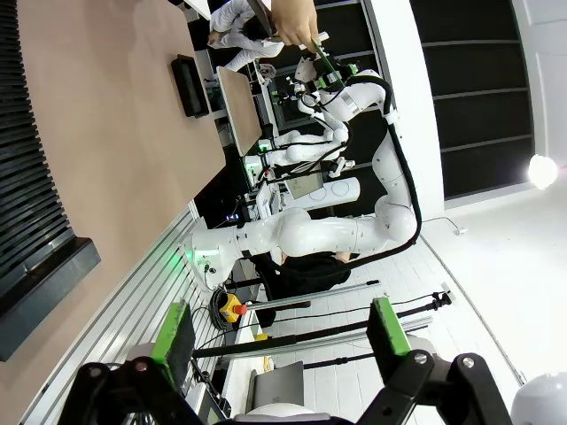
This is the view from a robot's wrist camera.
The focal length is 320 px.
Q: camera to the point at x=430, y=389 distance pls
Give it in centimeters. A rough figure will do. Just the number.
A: 10
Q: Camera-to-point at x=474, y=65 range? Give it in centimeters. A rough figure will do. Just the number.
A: 427
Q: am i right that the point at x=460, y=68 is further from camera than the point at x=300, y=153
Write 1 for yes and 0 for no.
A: 1
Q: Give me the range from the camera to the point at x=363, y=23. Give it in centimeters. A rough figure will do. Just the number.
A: 418
